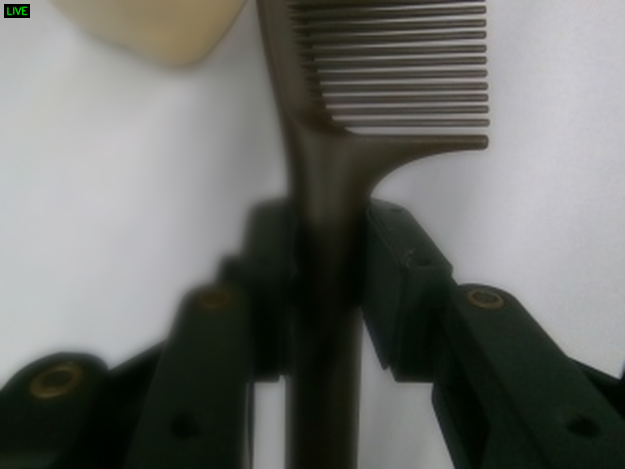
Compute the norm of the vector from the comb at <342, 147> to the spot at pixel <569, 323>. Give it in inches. around 4.6 in
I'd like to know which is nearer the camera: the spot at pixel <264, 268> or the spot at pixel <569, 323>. the spot at pixel <264, 268>
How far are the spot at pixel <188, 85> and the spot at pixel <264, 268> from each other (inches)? around 5.2 in
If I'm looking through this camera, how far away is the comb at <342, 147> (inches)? around 3.4 in
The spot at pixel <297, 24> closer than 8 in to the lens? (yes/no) yes
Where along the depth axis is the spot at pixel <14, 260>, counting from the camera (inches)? around 6.7 in
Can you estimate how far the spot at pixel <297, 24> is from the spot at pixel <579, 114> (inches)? around 5.0 in
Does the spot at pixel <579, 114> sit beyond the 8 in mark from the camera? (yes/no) no
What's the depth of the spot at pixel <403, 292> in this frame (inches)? around 3.0 in
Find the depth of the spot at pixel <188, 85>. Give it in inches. around 7.0 in
